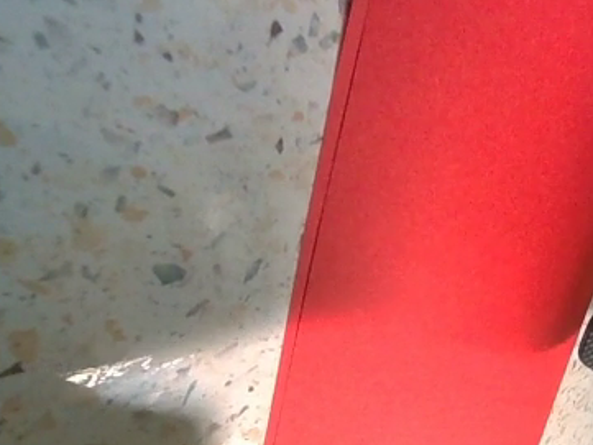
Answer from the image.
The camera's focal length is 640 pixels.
Q: Estimate the distance from the camera to the spot at pixel (426,432). (in cm) Just the number.
A: 13.3
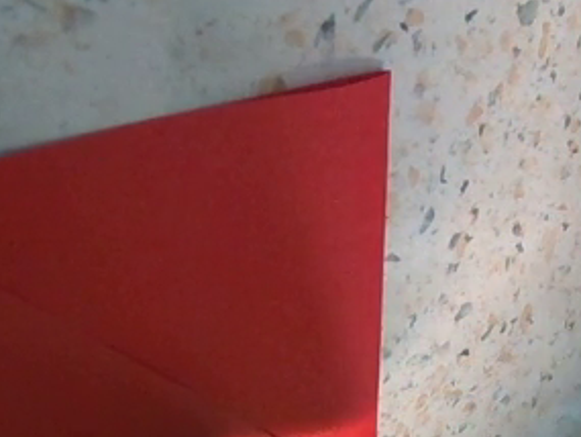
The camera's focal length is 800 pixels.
Q: Estimate the distance from the camera to the spot at pixel (394,37). (in cm) Just the number.
A: 8.8
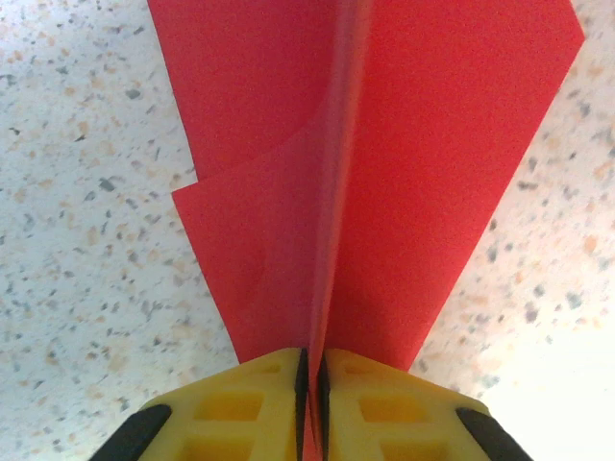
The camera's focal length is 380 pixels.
Q: Estimate the distance from the camera to the spot at pixel (465,240). (in cm) Just the number.
A: 8.9
